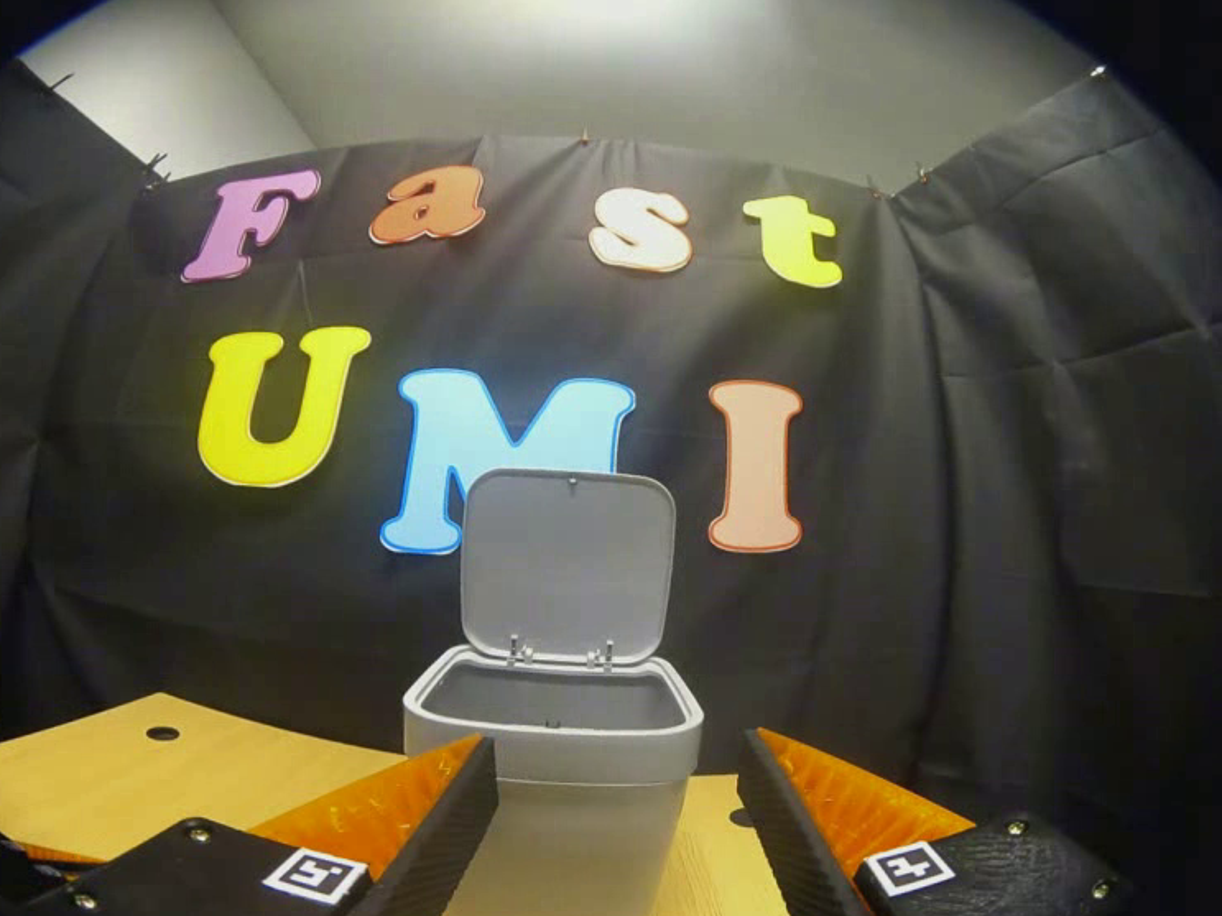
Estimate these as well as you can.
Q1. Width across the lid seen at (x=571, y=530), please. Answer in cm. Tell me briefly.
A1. The lid seen at (x=571, y=530): about 19.2 centimeters.

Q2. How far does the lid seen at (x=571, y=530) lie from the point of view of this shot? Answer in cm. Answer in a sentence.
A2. I'd say 46.4 centimeters.

